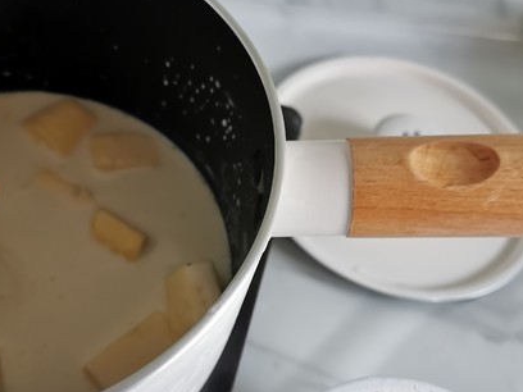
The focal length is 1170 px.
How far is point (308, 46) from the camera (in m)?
0.612
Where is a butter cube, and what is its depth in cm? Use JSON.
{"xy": [131, 351], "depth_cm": 48.3}
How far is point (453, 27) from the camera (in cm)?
61.9
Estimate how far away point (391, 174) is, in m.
0.421
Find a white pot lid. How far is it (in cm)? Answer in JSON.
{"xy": [390, 117], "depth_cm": 57.7}
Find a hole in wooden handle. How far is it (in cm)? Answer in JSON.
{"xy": [453, 163], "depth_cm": 42.9}
